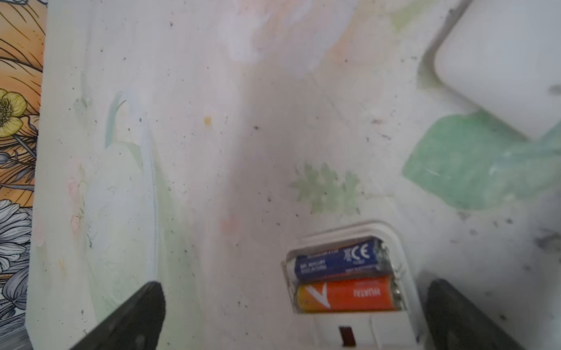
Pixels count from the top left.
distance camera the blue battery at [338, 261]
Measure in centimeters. 11.6 centimeters.
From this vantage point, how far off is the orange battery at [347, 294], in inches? 4.5 inches.
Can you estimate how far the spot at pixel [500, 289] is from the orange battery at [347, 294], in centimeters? 5.2 centimeters.
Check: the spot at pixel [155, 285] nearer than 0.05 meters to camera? Nope.
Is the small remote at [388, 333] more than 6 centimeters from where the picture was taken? Yep.
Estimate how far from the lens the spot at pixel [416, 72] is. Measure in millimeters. 91 millimeters.
